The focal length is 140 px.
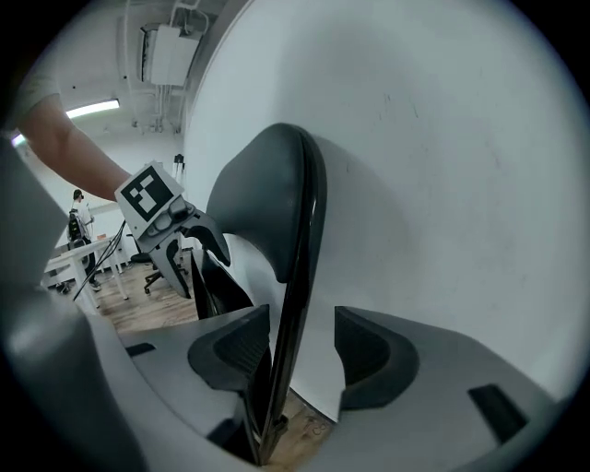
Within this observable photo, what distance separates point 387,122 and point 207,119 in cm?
97.1

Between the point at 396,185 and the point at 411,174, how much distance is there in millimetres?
18

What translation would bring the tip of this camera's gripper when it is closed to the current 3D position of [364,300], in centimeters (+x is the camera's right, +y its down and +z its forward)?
(9.7, 3.3, 5.9)

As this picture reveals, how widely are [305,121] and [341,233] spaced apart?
0.577 ft

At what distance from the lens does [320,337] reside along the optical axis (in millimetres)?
241

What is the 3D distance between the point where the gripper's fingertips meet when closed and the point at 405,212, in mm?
139

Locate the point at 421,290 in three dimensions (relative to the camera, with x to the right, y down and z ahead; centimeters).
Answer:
(13.4, 5.8, 11.4)

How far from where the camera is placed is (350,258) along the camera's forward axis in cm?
17.2

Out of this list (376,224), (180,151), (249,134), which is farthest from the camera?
(180,151)

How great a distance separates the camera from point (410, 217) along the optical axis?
11.5cm

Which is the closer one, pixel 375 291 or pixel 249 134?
pixel 375 291

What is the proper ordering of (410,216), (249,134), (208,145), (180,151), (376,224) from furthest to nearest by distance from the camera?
(180,151) > (208,145) > (249,134) > (376,224) > (410,216)

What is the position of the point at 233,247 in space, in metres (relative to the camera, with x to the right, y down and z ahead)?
(-0.239, 0.042, 0.498)

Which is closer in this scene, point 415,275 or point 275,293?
point 415,275

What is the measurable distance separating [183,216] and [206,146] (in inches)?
29.41

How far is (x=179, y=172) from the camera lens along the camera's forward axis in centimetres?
194.8

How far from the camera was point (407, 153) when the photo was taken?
0.337 feet

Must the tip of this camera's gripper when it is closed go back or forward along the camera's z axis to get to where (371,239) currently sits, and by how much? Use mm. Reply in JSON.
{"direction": "forward", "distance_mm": 42}

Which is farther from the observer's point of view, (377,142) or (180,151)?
(180,151)

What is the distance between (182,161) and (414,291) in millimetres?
3160

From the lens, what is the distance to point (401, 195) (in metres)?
0.12

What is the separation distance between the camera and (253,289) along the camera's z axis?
43.8 centimetres

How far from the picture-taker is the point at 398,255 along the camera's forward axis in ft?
0.42

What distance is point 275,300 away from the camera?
0.35 m

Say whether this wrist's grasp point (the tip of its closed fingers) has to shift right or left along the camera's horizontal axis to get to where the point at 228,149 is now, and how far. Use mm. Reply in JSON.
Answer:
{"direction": "left", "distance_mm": 224}

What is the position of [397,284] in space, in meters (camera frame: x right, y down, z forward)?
(0.114, 0.054, 0.133)
